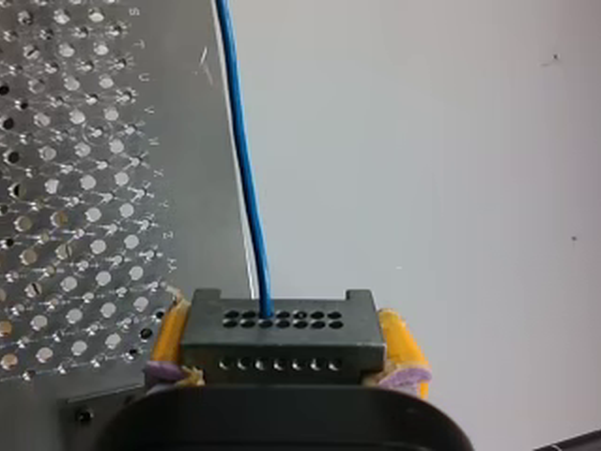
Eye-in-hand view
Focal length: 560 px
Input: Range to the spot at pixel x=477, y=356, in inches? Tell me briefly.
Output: In this image, the depth of the spot at pixel x=477, y=356 is roughly 18.6 in.
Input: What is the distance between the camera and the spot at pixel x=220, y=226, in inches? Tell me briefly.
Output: Looking through the camera, the spot at pixel x=220, y=226 is about 14.6 in away.
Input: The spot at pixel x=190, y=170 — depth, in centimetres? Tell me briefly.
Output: The z-distance from the camera to the spot at pixel x=190, y=170 is 36.4 cm.
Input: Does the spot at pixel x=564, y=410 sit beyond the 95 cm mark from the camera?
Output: No.
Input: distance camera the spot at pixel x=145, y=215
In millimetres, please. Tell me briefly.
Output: Looking through the camera, the spot at pixel x=145, y=215 is about 355 mm away.
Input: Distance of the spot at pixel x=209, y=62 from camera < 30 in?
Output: Yes.
